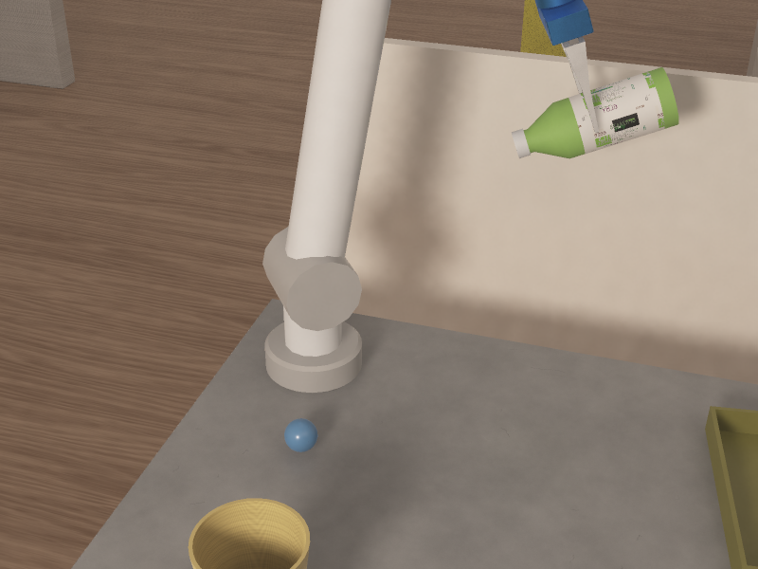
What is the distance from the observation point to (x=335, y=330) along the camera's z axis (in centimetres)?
107.8

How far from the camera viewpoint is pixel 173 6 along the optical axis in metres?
4.66

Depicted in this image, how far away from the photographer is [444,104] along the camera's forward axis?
1.28 meters

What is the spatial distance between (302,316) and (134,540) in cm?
27.1

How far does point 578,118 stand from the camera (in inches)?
42.00

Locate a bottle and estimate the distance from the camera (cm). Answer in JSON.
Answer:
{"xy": [613, 114], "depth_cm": 106.0}

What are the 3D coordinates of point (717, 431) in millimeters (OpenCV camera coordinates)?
(328, 143, 987)

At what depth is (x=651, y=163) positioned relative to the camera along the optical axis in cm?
123.6

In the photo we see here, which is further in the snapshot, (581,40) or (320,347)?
(320,347)

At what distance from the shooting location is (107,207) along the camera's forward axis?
9.722 ft

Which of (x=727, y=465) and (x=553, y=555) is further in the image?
(x=727, y=465)

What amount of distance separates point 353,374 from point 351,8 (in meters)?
0.39

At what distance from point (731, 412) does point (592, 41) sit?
3.50m

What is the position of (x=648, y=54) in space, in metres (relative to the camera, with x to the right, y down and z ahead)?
(1.093, -0.932, 4.139)

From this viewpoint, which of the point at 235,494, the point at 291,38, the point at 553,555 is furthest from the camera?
the point at 291,38

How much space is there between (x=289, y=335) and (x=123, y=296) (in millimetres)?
1572

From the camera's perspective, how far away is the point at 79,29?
4355mm

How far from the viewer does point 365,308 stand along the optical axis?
1.47 m
